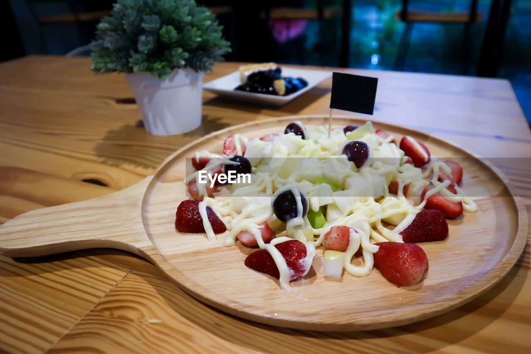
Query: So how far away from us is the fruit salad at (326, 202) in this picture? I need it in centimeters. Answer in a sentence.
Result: The estimated depth of the fruit salad at (326, 202) from the camera is 31.8 cm.
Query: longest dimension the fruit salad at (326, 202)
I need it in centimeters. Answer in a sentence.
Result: In real life, the fruit salad at (326, 202) is about 21.5 cm long.
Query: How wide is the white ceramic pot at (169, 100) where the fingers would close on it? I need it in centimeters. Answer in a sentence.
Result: The width of the white ceramic pot at (169, 100) is 8.1 cm.
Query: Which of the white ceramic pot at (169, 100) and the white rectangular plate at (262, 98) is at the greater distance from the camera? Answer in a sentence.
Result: When the white ceramic pot at (169, 100) and the white rectangular plate at (262, 98) are compared by camera distance, the farther is the white rectangular plate.
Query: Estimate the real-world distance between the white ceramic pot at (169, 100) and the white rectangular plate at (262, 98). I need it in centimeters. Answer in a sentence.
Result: Measured point to point, the white ceramic pot at (169, 100) and the white rectangular plate at (262, 98) are 12.0 cm apart.
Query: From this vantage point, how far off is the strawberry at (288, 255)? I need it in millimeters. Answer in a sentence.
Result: In camera coordinates, the strawberry at (288, 255) has a depth of 280 mm.
